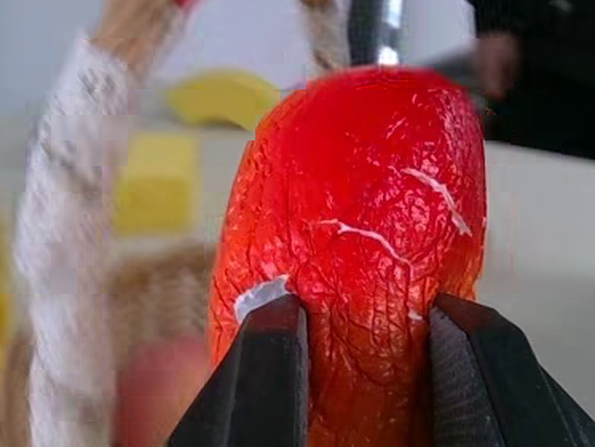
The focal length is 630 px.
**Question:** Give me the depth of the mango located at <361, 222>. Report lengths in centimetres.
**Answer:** Around 9cm.

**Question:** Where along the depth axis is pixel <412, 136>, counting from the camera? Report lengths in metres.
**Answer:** It's 0.10m away.

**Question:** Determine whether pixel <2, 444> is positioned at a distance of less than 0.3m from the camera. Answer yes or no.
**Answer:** Yes

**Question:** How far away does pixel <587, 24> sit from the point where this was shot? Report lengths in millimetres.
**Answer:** Approximately 926mm.

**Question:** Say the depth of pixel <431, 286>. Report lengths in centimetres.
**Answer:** Estimated at 9cm.

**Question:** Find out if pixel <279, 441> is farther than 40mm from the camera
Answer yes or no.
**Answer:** Yes

